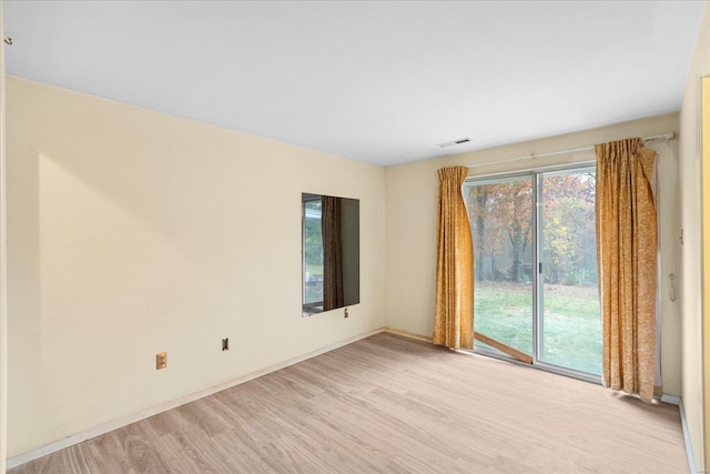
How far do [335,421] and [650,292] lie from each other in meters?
2.65

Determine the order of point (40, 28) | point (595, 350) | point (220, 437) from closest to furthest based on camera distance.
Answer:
1. point (40, 28)
2. point (220, 437)
3. point (595, 350)

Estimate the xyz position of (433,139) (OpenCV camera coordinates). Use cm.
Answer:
(78, -98, 334)

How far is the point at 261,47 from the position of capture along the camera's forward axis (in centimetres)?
172

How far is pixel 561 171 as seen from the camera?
10.6 ft

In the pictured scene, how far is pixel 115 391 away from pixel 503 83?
11.1ft

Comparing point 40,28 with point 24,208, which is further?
point 24,208

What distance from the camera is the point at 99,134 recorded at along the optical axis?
2301 mm

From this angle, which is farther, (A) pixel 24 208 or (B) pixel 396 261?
(B) pixel 396 261

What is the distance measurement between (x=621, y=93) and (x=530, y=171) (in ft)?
3.79

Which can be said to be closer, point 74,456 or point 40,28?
point 40,28

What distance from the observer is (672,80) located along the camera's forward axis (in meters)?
2.12

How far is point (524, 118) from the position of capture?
9.04ft

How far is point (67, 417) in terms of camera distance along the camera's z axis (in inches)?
85.3

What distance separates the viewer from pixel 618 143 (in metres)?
2.82

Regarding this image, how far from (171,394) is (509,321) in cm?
329

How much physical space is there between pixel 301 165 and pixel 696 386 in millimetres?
3432

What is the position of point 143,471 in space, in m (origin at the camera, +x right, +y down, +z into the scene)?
(-1.21, 1.34, 1.91)

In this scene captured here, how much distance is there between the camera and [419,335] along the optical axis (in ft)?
14.3

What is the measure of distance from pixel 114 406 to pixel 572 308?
154 inches

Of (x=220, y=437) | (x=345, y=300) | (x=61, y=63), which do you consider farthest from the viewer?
(x=345, y=300)

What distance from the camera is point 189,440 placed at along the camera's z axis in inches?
86.3

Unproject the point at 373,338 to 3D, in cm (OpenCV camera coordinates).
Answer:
(24, 132, 435)
